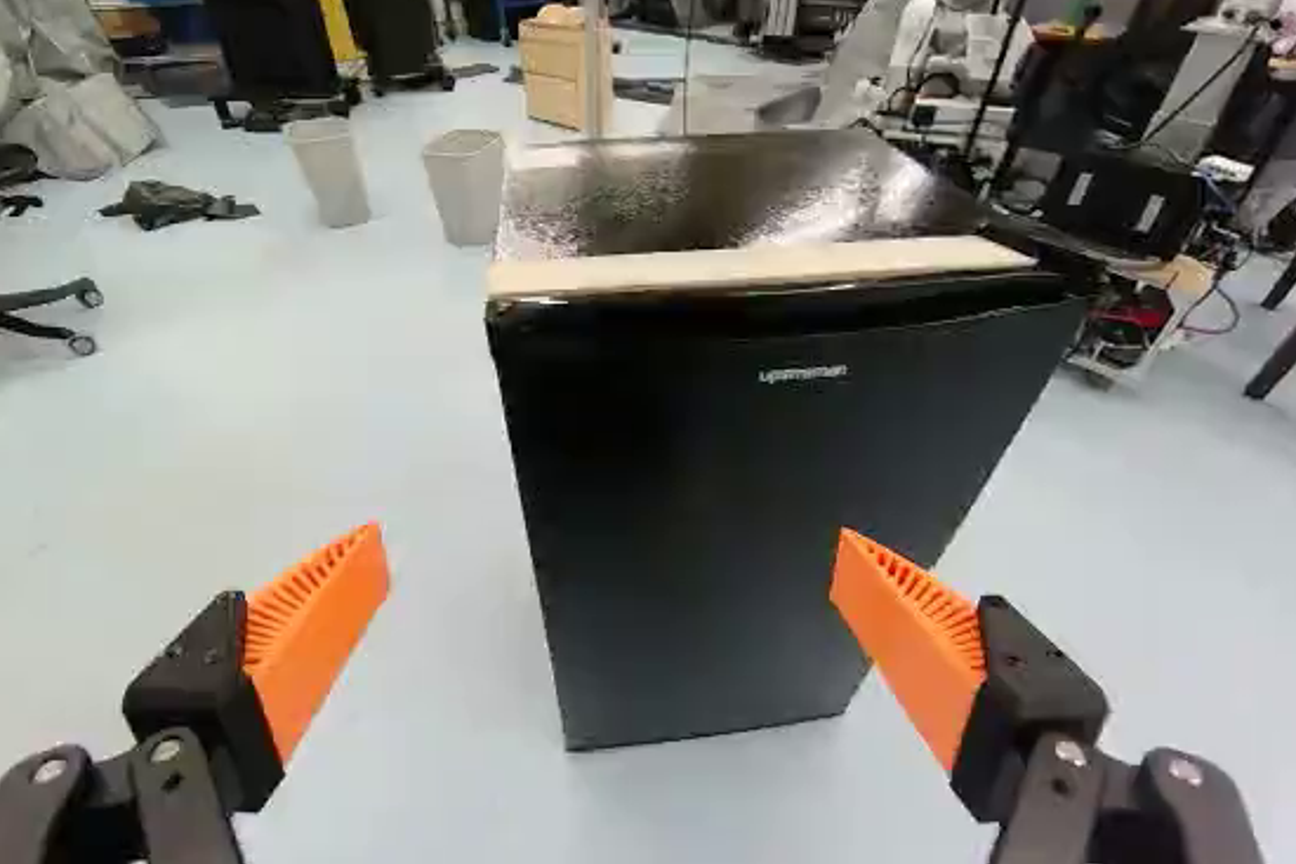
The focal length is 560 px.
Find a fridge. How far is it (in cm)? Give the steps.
Location: (759, 502)
Edges: (509, 448), (1024, 422)
Apparent span = √((1024 − 509)² + (448 − 422)²) = 516 px
True span ≈ 47.5 cm
Depth = focal length × true span / apparent span = 560 × 47.5 / 516 = 51.6 cm
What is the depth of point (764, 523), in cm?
57.6
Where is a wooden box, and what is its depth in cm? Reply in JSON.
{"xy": [550, 71], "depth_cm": 353.3}
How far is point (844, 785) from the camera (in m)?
0.895
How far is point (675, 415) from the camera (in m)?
0.467
